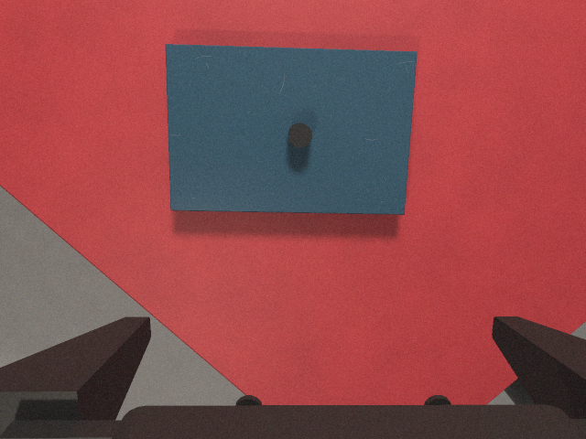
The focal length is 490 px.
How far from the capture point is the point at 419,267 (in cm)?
44.6

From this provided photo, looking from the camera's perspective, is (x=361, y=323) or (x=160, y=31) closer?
(x=160, y=31)

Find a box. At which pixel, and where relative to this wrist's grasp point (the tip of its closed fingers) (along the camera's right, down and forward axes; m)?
[256,115], offset (-0.037, -0.113, 0.245)

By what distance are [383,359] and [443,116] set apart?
0.755ft

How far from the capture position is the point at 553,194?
1.424 ft

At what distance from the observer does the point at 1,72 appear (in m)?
0.396

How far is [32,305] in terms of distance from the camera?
129.5 centimetres

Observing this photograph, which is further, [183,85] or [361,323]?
[361,323]

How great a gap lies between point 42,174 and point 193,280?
0.512 ft

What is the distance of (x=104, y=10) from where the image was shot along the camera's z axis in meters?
0.388

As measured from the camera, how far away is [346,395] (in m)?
0.473

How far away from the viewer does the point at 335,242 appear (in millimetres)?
438

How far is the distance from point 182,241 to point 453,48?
0.282 m

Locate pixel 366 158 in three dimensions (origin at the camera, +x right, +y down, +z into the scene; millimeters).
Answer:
(60, -49, 399)

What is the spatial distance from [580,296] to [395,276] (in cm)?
17.7

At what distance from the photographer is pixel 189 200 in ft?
1.318

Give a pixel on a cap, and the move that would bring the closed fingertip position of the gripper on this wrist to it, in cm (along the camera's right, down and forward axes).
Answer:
[299, 135], offset (-0.3, -9.5, 23.1)

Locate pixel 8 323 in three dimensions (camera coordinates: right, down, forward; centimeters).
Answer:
(-75.6, 27.6, 130.4)

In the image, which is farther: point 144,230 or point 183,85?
point 144,230
